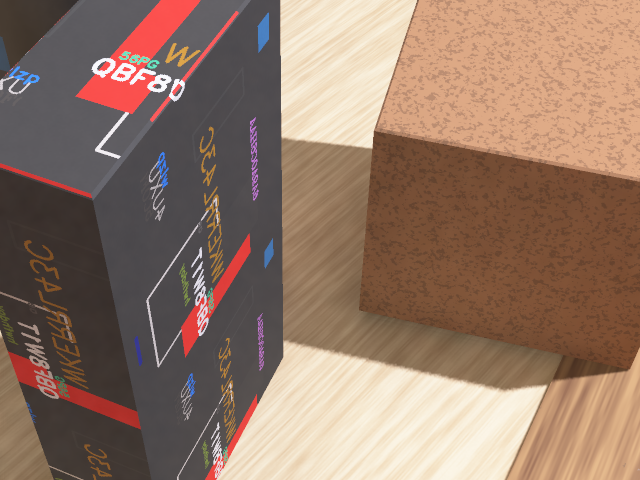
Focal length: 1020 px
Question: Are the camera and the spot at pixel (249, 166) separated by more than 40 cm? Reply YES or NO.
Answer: NO.

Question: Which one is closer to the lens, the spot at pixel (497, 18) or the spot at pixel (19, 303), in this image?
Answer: The spot at pixel (19, 303).

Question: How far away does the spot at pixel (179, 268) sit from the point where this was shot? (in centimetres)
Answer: 25.1 cm.

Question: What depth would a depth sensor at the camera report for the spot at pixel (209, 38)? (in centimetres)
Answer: 23.0 cm.

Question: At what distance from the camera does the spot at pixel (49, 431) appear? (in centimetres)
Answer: 28.5 cm.

